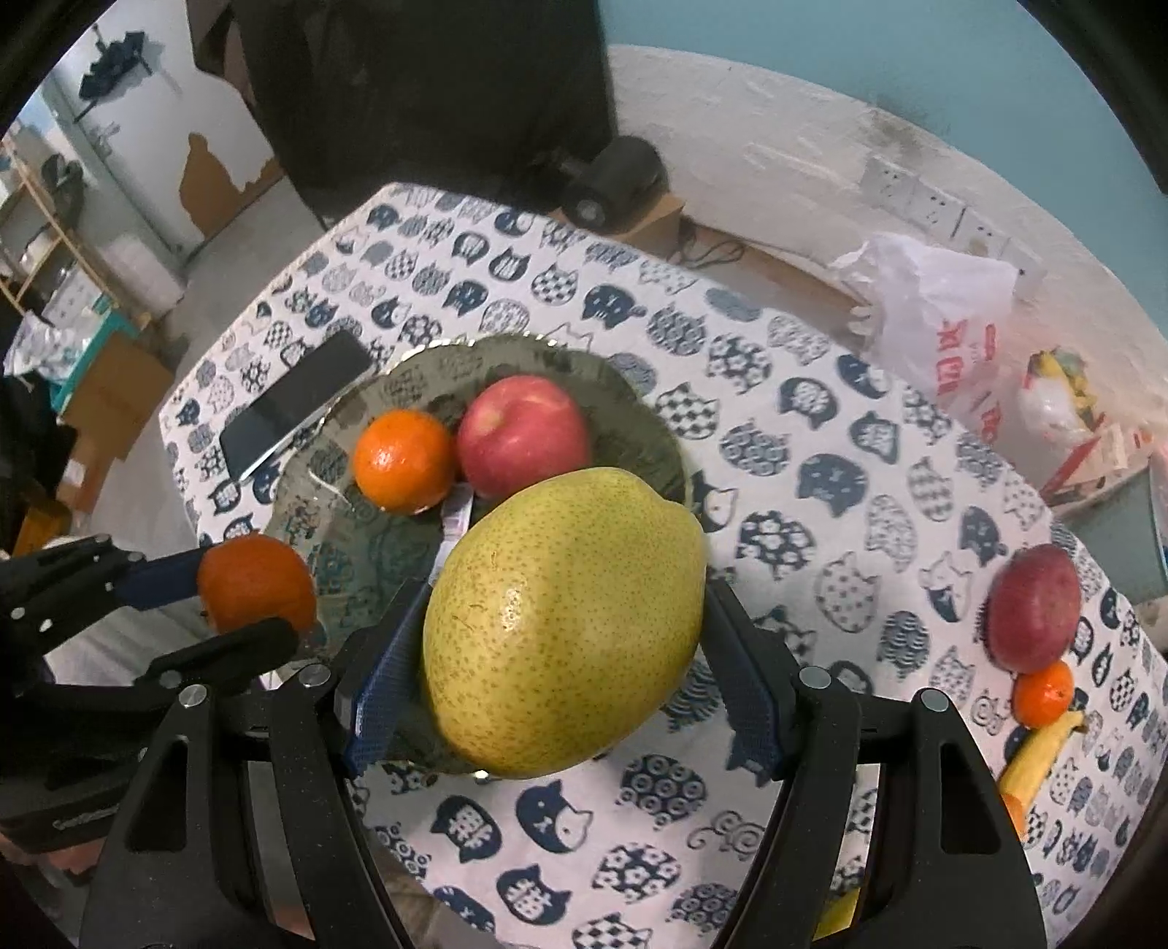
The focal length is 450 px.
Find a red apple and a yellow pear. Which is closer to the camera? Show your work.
Red apple: at (525, 433), depth ≈ 21.7 cm
Yellow pear: at (561, 631), depth ≈ 8.1 cm
Comparison: 8.1 < 21.7
Closer: yellow pear
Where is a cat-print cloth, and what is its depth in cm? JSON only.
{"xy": [861, 525], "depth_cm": 20.1}
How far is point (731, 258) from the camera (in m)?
0.810
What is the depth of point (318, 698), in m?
0.067
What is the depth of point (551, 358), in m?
0.257
